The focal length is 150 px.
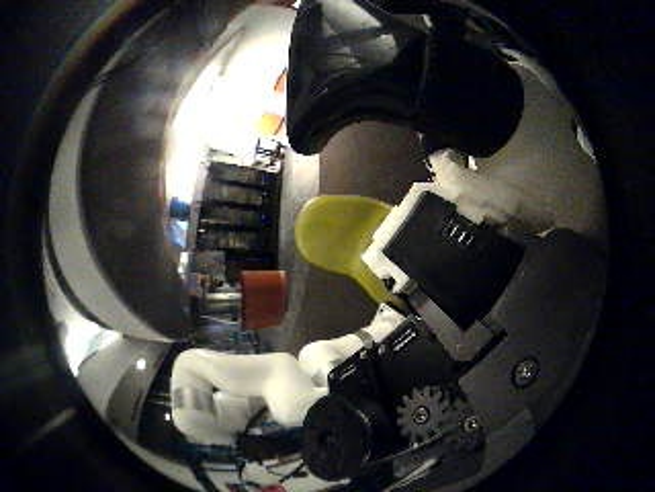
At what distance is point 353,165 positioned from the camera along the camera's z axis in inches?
69.96

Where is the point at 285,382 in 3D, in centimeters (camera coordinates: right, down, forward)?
(-7.0, 24.1, 20.7)

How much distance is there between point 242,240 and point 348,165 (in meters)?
2.608

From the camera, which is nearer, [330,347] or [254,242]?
[330,347]

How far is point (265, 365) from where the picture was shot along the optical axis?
22.8 cm

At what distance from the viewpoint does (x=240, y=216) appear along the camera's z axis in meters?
3.044

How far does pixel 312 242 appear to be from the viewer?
0.844m

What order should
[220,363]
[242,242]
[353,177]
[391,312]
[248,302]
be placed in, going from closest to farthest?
1. [220,363]
2. [391,312]
3. [353,177]
4. [248,302]
5. [242,242]

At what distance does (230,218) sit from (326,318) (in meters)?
2.698

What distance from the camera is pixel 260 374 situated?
8.29 inches

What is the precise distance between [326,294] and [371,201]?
152.8cm

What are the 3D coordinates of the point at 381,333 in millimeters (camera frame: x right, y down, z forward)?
(174, 284, 434)

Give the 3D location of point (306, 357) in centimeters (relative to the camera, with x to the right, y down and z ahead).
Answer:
(-4.8, 27.6, 32.1)

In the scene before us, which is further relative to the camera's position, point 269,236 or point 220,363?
point 269,236

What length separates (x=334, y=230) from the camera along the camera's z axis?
2.760 feet

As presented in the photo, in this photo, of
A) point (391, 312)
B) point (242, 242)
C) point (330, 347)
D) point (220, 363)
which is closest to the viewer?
point (220, 363)

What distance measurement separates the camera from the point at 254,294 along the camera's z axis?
252.9 centimetres

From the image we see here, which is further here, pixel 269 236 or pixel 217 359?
pixel 269 236

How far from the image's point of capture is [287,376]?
22.3 centimetres

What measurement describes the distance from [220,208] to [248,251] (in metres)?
1.094

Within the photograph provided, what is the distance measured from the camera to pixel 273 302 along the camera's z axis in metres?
2.767

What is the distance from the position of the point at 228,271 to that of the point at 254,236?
3.115 ft

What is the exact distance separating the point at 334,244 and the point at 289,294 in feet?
7.801
